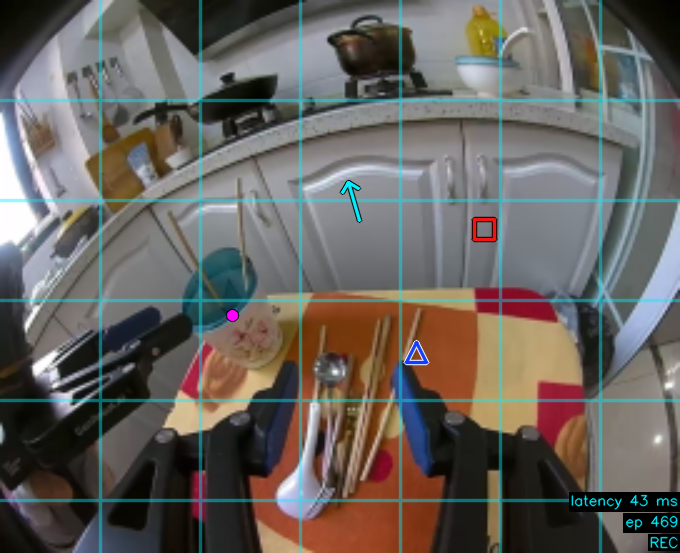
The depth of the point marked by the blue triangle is 31.7 cm.
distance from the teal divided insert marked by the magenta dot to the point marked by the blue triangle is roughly 22.9 cm
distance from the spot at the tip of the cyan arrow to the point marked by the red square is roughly 32.9 cm
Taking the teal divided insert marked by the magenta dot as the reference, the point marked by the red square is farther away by 24.5 cm.
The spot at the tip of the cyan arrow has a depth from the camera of 51.8 cm.
